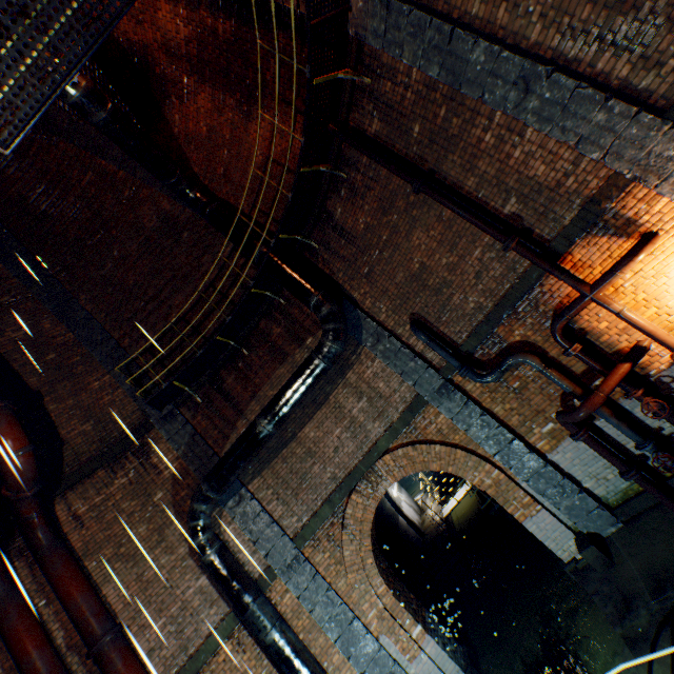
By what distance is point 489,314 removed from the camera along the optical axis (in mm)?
6922

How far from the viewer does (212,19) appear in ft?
23.4

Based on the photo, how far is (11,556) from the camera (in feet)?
23.0

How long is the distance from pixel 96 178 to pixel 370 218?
7770 mm

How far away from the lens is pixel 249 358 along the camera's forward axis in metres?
9.82

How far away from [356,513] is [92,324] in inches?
353

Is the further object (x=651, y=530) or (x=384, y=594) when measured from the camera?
(x=384, y=594)

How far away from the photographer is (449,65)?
512cm

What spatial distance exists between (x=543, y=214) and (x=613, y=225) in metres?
0.97

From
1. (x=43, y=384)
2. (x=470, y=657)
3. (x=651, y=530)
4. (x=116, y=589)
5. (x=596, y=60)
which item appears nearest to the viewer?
(x=596, y=60)

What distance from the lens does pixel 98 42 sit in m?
3.57

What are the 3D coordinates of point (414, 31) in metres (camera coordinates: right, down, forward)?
(1.18, -4.67, 5.14)

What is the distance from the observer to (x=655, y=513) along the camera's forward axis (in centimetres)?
618

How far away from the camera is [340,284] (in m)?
8.78

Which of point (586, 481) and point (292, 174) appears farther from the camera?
point (292, 174)

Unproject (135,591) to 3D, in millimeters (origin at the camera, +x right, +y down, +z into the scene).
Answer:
(-4376, 5519, 7312)

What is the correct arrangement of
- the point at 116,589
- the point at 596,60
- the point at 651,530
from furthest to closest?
1. the point at 116,589
2. the point at 651,530
3. the point at 596,60

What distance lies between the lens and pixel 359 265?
27.5ft

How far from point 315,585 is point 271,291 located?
24.2ft

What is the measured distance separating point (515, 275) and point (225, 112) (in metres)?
7.86

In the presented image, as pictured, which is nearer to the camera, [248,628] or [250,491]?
[248,628]

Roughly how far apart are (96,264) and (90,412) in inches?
167

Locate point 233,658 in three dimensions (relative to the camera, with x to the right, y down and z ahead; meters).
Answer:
(-2.17, 6.74, 7.06)
